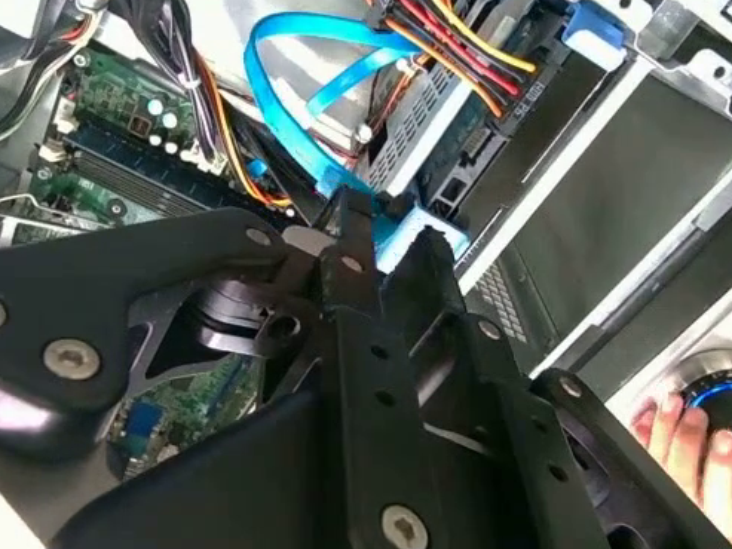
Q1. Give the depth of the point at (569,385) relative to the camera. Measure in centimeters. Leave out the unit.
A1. 12.0

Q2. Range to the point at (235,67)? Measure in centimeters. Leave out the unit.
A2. 31.8

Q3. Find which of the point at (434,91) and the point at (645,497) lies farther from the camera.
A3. point at (434,91)

